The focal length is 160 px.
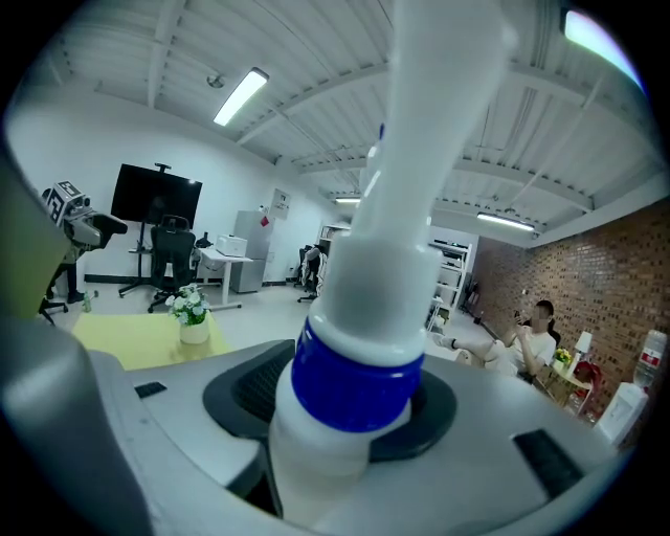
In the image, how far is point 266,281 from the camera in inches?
134.50

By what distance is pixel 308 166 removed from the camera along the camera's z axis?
3.173 m

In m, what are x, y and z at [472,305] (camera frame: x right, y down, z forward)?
(5.584, 1.581, 4.879)

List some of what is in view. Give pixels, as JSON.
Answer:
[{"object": "blue collar", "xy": [354, 379]}]

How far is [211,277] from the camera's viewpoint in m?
2.537

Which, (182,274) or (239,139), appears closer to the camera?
(182,274)

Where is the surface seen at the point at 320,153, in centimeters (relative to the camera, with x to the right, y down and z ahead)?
(-17.7, -209.8, 261.2)

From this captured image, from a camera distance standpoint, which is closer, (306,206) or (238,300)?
(238,300)

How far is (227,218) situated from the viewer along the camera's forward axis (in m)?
2.565

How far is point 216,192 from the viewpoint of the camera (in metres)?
2.270

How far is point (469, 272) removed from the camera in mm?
5701

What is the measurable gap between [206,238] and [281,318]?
1.914 meters

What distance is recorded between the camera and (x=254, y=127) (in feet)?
6.140

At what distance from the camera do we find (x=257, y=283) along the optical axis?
287.1 centimetres

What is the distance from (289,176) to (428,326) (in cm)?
444.2

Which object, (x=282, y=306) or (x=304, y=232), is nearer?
(x=282, y=306)

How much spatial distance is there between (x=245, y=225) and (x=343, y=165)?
6.974 feet

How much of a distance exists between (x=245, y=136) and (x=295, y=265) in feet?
10.047
